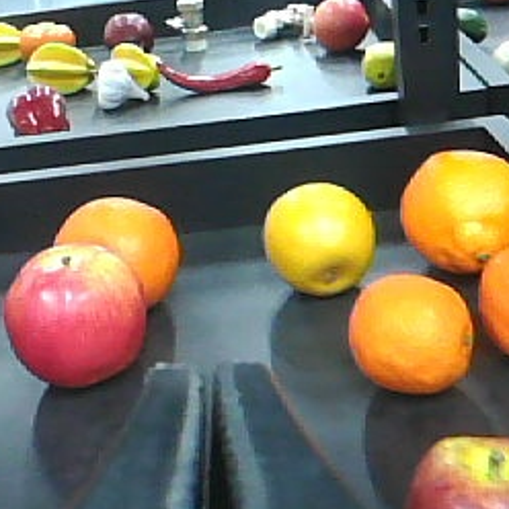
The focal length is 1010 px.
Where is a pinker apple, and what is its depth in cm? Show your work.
Position in the image: (74, 308)
Opposite edges: (74, 245), (74, 386)
Size in the image = 386 - 245 = 141 px
Physical size ≈ 9.4 cm
Depth = focal length * physical size / size in the image = 1010 * 9.4 / 141 = 67.3 cm
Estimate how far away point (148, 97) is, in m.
1.326
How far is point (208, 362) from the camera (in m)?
0.702
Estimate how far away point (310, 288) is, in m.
0.757
